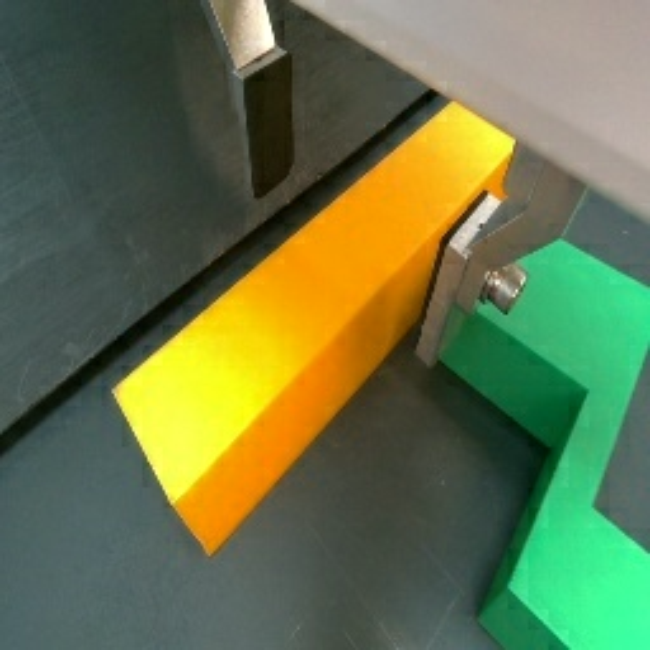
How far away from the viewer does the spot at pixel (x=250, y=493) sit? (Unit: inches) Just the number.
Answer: 5.1
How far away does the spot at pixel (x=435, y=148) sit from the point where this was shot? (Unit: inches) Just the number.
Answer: 6.7
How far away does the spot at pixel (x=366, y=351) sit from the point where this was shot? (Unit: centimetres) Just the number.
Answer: 14.7
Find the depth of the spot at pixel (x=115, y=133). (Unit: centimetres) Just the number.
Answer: 16.4
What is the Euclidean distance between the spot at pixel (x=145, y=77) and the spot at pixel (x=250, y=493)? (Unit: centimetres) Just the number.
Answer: 13.8
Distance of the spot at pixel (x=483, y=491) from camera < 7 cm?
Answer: no
